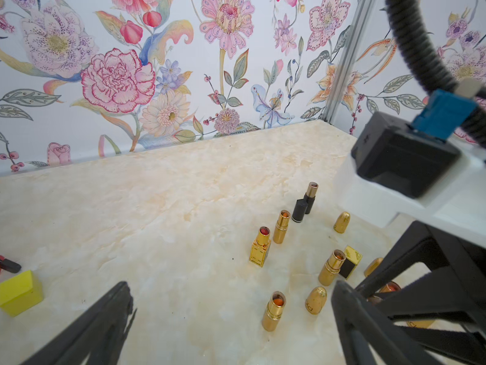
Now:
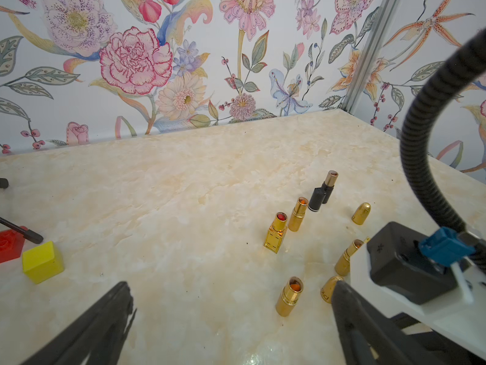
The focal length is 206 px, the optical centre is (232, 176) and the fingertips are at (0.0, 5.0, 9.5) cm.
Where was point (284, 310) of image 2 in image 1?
[270, 325]
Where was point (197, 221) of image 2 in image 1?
[182, 238]
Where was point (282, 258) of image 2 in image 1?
[268, 271]
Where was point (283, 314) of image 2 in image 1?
[268, 329]
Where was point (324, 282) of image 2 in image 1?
[308, 293]
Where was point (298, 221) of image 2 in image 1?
[281, 234]
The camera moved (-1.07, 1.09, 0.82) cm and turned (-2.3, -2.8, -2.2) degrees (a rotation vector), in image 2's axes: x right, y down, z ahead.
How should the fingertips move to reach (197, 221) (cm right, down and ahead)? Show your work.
In image 1: (182, 238)
Lens distortion: small
Corrected for the turn = (182, 238) rotated by (2.3, 2.8, 2.2) degrees = (191, 227)
Disparity in x = 191 - 197 = -6 px, too small to triangulate
Depth: about 34.7 cm
Right of the camera: about -5.9 cm
Down from the camera: about 7.0 cm
Offset = (right, down, depth) - fingertips = (-5.9, 7.0, 34.7) - (0.0, 5.0, 9.5) = (-5.9, 2.0, 25.2) cm
Would the fingertips close on that exact spot? no
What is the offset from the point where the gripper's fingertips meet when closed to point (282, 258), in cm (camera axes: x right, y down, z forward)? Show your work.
In image 1: (268, 271)
Lens distortion: small
Corrected for the turn = (268, 271) rotated by (2.3, 2.8, 2.2) degrees = (274, 263)
Disparity in x = 274 - 282 = -8 px, too small to triangulate
Depth: about 30.9 cm
Right of the camera: about 7.6 cm
Down from the camera: about 11.4 cm
Offset = (right, down, depth) - fingertips = (7.6, 11.4, 30.9) - (0.0, 5.0, 9.5) = (7.6, 6.4, 21.4) cm
Would the fingertips close on that exact spot? no
